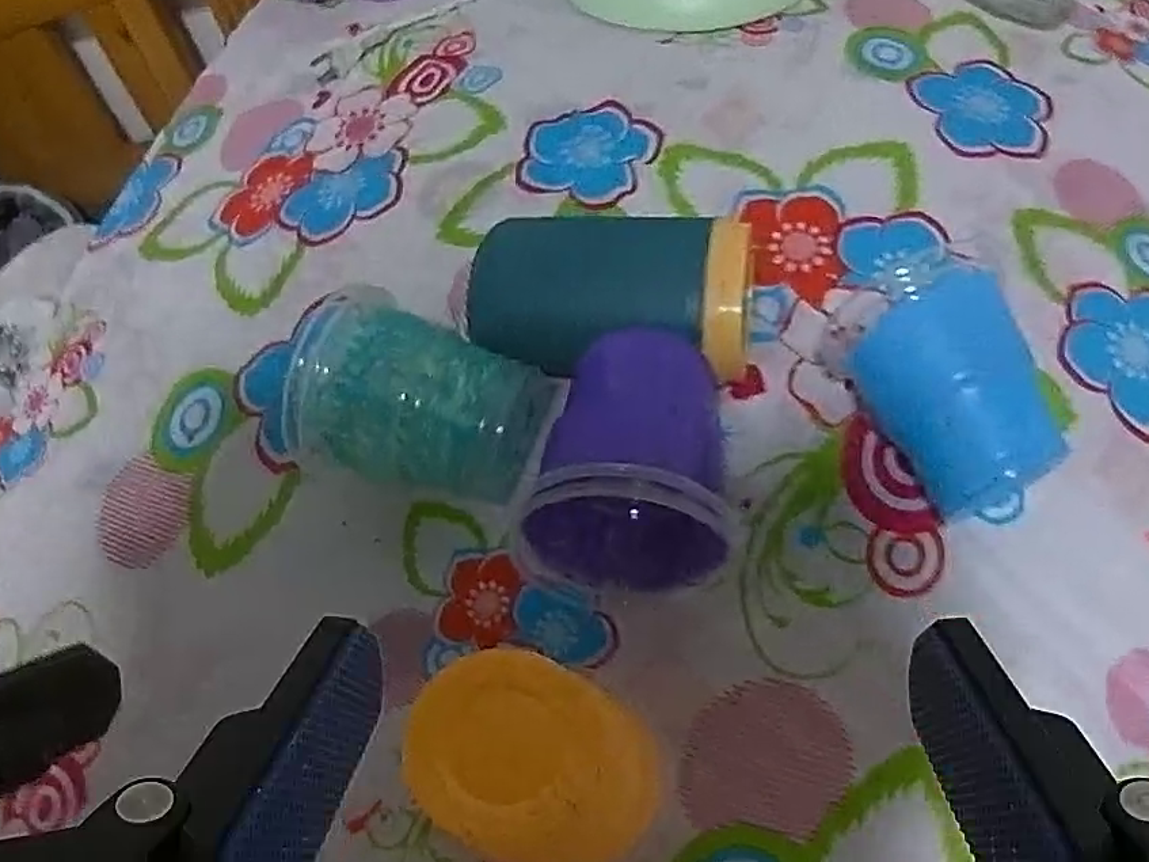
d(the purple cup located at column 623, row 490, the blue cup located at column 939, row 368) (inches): 5
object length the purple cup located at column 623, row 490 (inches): 4
